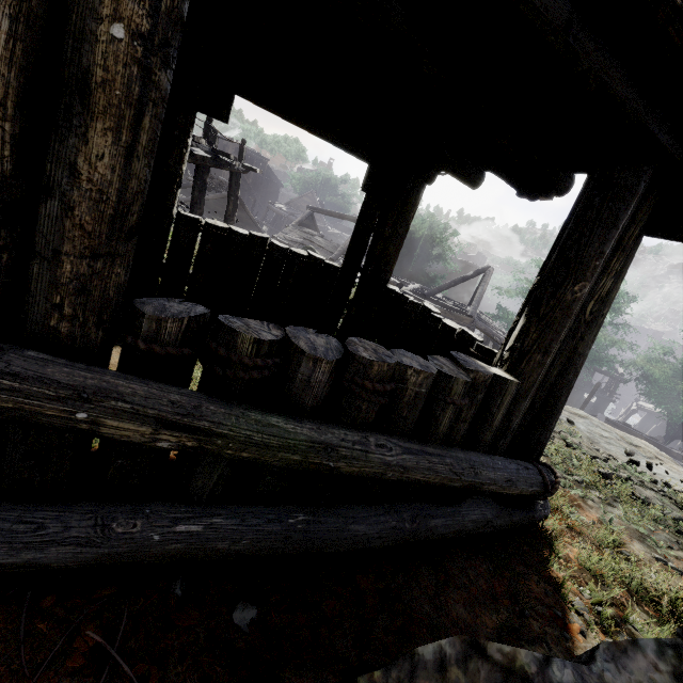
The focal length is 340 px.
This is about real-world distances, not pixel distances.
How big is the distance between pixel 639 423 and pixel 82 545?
54.8 m

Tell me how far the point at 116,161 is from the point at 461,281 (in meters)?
23.3

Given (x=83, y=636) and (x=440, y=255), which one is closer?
(x=83, y=636)

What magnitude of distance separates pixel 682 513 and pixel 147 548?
579 cm

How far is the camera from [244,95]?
3924 millimetres

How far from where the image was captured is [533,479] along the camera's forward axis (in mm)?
2381

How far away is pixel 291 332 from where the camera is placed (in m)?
1.57

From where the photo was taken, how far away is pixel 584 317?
7.88 ft

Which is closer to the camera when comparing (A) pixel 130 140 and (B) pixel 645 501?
(A) pixel 130 140

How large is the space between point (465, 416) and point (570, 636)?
137cm

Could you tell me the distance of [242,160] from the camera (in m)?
12.6

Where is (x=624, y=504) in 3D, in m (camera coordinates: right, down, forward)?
(3.01, 1.73, 3.63)

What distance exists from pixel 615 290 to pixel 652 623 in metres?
2.13

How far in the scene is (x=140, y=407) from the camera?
3.84 feet

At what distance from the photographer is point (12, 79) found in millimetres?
959

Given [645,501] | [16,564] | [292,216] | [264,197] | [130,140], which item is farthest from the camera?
[264,197]

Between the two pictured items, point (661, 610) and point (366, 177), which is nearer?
point (661, 610)

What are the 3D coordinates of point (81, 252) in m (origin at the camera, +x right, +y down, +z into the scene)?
(-0.84, -0.29, 1.10)

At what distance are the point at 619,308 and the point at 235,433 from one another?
1440 inches

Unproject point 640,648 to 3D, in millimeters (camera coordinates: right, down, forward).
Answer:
(823, 843, 938)

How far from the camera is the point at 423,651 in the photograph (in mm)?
890

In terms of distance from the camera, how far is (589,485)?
389 centimetres

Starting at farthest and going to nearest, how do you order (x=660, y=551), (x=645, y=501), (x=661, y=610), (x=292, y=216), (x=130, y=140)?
(x=292, y=216), (x=645, y=501), (x=660, y=551), (x=661, y=610), (x=130, y=140)
